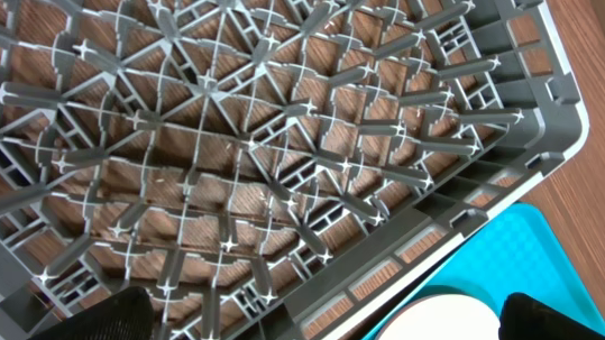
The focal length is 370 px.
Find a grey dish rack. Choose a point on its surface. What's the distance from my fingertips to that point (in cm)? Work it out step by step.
Where the fingertips would meet: at (323, 307), depth ≈ 9.5 cm
Grey dish rack: at (479, 43), depth ≈ 37.9 cm
Ahead = object depth - fingertip depth = 37.9 - 9.5 = 28.4 cm
Right of the fingertips ≈ 16.0 cm
Down from the fingertips ≈ -17.5 cm
Distance = √(ahead² + right² + down²) = √(28.4² + 16.0² + (-17.5)²) = 37.0 cm
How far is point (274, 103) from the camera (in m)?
0.34
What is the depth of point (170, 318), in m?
0.34
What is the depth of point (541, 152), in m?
0.35
